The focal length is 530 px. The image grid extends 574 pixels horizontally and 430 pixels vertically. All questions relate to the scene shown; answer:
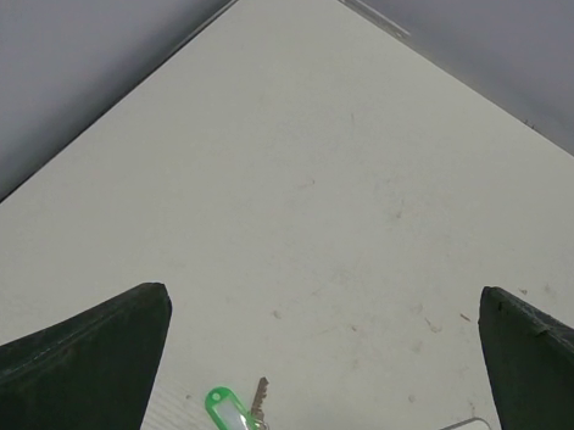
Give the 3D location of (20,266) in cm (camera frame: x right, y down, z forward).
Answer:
(-19.4, 3.8, 40.4)

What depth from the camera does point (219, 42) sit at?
606mm

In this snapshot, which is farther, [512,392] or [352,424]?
[352,424]

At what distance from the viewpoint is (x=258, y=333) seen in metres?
0.431

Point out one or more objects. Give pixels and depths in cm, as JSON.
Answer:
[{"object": "green-tagged key", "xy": [230, 415], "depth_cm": 38.9}]

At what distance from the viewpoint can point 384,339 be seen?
0.463m

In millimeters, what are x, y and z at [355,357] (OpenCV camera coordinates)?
(59, 122, 444)

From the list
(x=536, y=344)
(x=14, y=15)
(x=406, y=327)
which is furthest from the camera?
(x=406, y=327)

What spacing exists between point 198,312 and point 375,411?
0.166 meters

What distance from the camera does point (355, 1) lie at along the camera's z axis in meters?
0.756

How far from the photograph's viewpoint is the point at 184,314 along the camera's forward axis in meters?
0.421

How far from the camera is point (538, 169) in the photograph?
0.672 meters

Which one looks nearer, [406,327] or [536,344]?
[536,344]

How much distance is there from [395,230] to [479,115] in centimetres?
26.5

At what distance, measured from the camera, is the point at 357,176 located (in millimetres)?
561

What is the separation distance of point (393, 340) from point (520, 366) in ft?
1.207

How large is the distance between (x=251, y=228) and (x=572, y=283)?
1.240ft

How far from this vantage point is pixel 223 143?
1.734 ft
